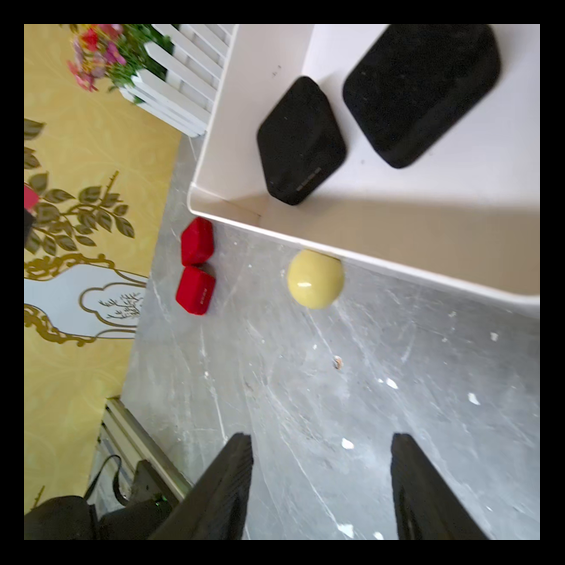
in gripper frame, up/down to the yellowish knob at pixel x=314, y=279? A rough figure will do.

0.03 meters up

